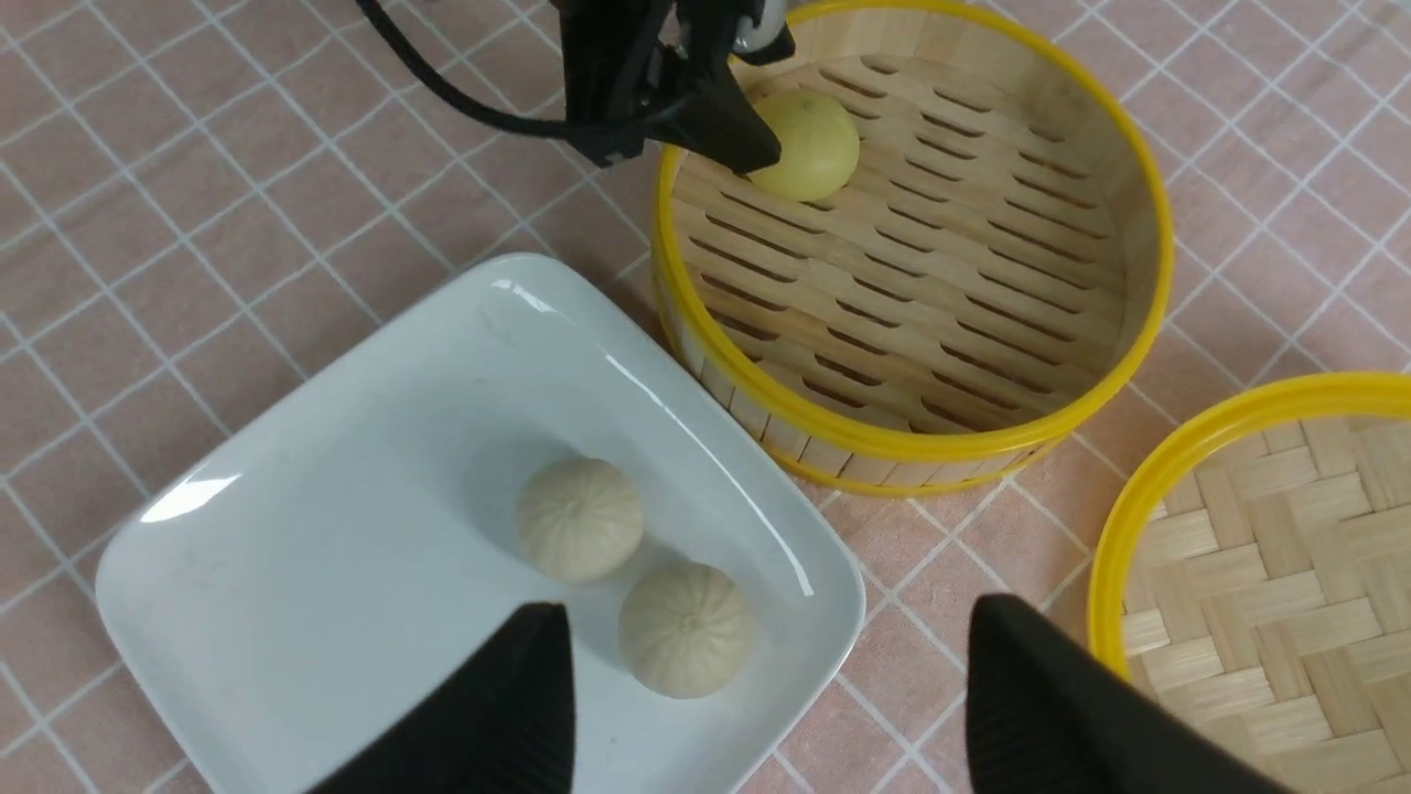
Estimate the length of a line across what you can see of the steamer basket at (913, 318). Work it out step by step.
True size ≈ 22.6 cm
Opposite edges: (736, 417), (1081, 72)
Size in the image = sqrt((1081 - 736)^2 + (417 - 72)^2) = 488 px
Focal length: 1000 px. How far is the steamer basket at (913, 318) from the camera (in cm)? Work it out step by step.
Distance from the camera = focal length * true size / size in the image = 1000 * 22.6 / 488 = 46.3 cm
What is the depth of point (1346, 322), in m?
0.499
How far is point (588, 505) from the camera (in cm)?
39.7
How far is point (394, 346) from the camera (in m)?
0.448
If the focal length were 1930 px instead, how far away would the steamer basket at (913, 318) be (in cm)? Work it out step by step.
Distance from the camera = focal length * true size / size in the image = 1930 * 22.6 / 488 = 89.4 cm
